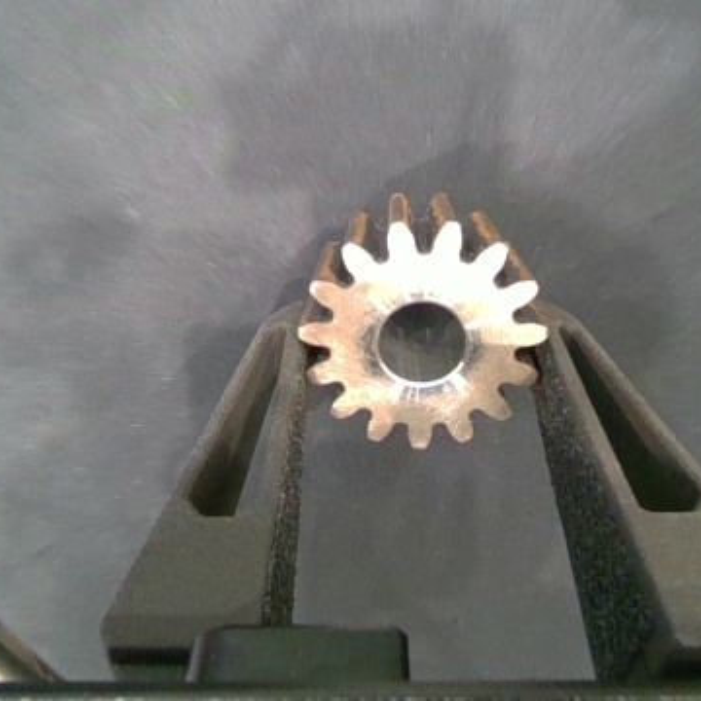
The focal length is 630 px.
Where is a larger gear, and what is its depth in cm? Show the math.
Pixel: (419, 281)
Endpoints: (337, 416), (510, 250)
Size in pixels = sqrt((510 - 337)^2 + (416 - 250)^2) = 240 px
Real size: about 4.2 cm
Depth = focal length * real size / size in pixels = 630 * 4.2 / 240 = 11.0 cm
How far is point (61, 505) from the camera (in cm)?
17.7
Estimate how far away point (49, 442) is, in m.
0.170
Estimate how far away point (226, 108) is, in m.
0.137
